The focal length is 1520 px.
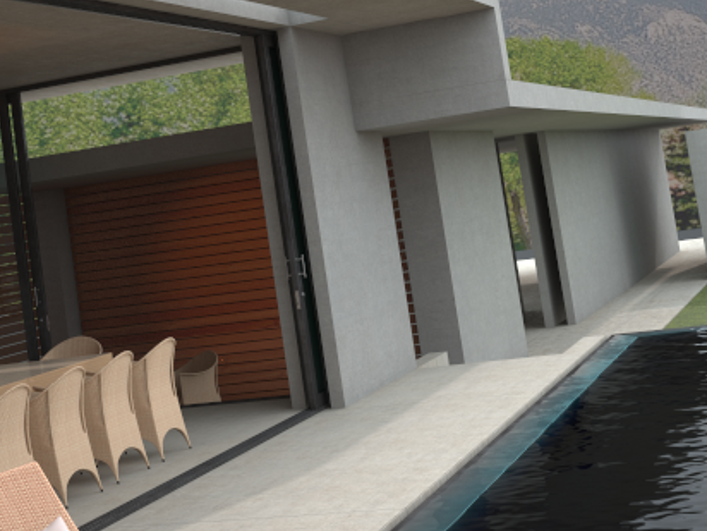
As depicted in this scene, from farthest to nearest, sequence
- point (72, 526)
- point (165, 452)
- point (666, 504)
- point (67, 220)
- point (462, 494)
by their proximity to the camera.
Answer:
point (67, 220) > point (165, 452) > point (462, 494) > point (666, 504) > point (72, 526)

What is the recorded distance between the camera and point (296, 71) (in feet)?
42.6

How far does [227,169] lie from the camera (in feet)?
59.3

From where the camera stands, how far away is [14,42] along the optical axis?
37.3 feet

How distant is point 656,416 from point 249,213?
27.1ft

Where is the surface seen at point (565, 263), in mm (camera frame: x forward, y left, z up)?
(23734, -3231, 58)

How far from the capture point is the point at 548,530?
7782mm

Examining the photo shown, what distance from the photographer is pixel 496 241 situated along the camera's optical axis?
19.4m

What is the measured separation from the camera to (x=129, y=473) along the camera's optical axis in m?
11.0

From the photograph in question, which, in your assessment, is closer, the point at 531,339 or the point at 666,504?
the point at 666,504

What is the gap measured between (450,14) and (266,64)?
79.8 inches

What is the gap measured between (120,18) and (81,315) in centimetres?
840

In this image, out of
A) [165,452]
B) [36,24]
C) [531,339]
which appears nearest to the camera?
[36,24]

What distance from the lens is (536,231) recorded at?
23828mm

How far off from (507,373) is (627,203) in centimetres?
1777

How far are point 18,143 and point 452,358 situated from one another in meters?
5.41

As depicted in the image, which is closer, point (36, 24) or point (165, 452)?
point (36, 24)

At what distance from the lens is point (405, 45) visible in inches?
557

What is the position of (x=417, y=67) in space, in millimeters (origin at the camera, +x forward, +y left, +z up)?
(14126, -605, 1837)

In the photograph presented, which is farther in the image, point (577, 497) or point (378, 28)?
point (378, 28)

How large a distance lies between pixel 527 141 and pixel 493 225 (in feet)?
16.5

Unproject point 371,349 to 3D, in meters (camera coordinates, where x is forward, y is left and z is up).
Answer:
(13.99, -0.15, -0.74)

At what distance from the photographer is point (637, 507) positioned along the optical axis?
801 centimetres
